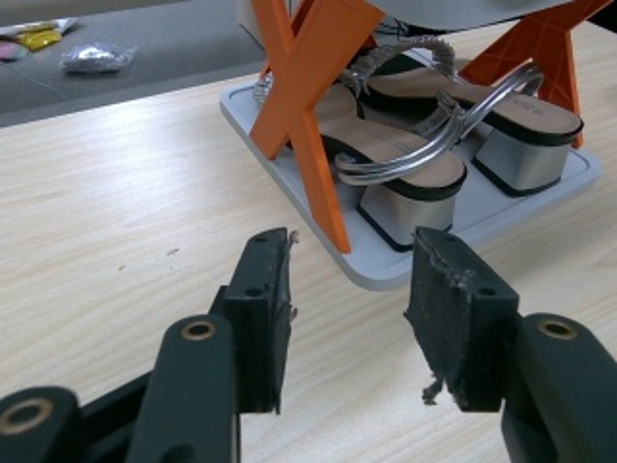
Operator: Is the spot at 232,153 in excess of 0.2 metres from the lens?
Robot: Yes.
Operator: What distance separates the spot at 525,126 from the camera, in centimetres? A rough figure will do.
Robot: Roughly 27 centimetres.
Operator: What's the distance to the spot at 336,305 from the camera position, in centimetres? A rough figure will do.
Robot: Around 26 centimetres.
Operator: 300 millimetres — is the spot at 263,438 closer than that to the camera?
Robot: Yes.
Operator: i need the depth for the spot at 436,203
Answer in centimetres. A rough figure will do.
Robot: I'd estimate 25 centimetres.
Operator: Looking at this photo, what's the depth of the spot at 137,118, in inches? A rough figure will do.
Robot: Looks like 15 inches.
